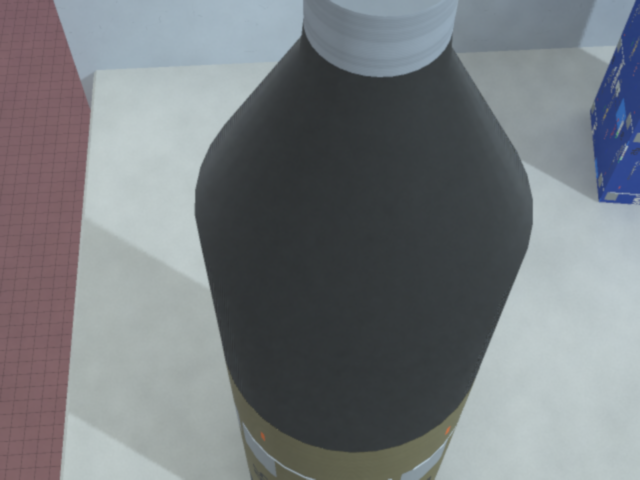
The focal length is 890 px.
[request] How far from the camera would you say pixel column 265, row 466 is in cm?
[reply] 33.1
[request] How far away from the viewer does pixel column 237, row 260 sit in cm?
[reply] 21.2
[request] Between pixel column 604, row 181 and pixel column 433, row 224, which is further from where the shot was taken?
[reply] pixel column 604, row 181
[request] For pixel column 385, row 455 and pixel column 226, row 58, which is farther from the camera?
[reply] pixel column 226, row 58
[request] Checking: how far is pixel column 390, row 155 from my camera right now in cm?
[reply] 18.3
